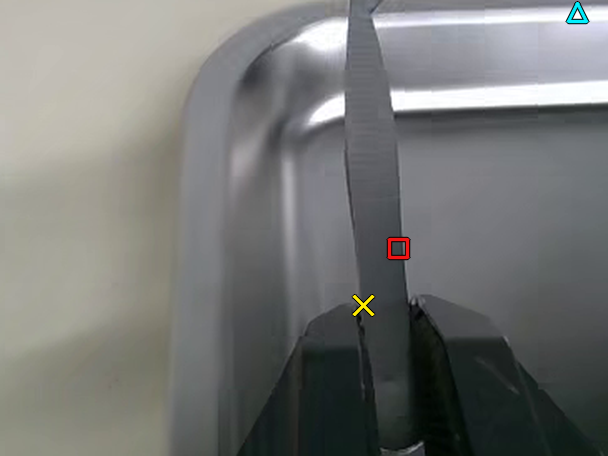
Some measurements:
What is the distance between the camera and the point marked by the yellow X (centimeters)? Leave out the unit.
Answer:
9.3
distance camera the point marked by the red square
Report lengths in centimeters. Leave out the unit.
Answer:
9.7
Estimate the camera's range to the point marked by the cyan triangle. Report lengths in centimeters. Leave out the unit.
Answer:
18.1
